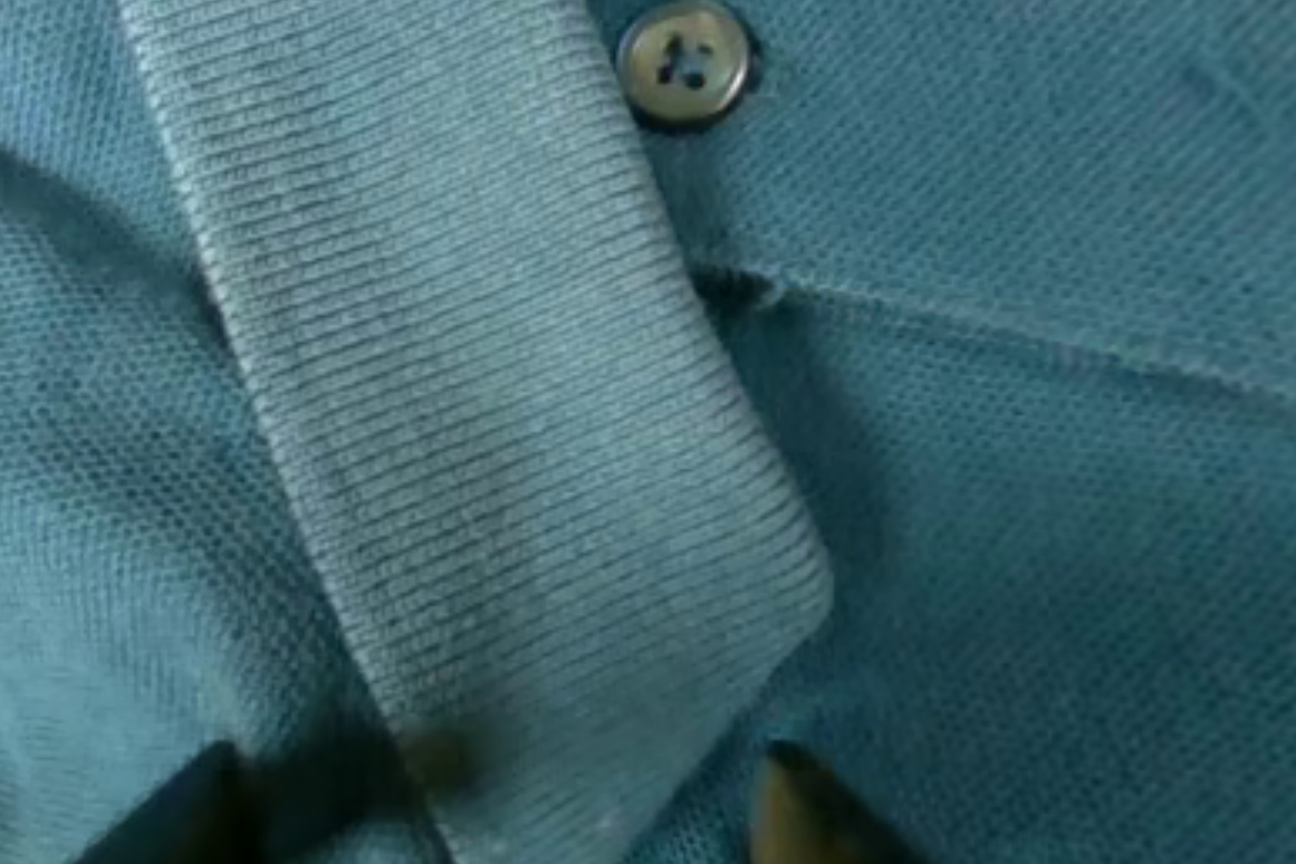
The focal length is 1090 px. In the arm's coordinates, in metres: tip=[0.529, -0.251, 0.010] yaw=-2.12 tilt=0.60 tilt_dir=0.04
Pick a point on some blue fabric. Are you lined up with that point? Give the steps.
Blue fabric: pixel (1133, 189)
Spot straight below the gripper: (504, 795)
Offset right in the image ≈ 0.049 m
Offset up in the image ≈ 0.051 m
Image right, in the arm's axes = (cos(yaw), sin(yaw)) = (cos(-2.12), sin(-2.12)) = (-0.522, -0.853)
Image up, in the arm's axes = (-sin(yaw), cos(yaw)) = (0.853, -0.522)
Move = offset right × image right + offset up × image up = 0.049 × (-0.522, -0.853) + 0.051 × (0.853, -0.522) = (0.018, -0.068) m
New position = tip + move = (0.529, -0.251) + (0.018, -0.068) = (0.547, -0.319) m
Length of the move = √(0.018² + (-0.068)²) = 0.070 m
Lined up (within 0.02 m)? 0.070 ≥ 0.02, so no
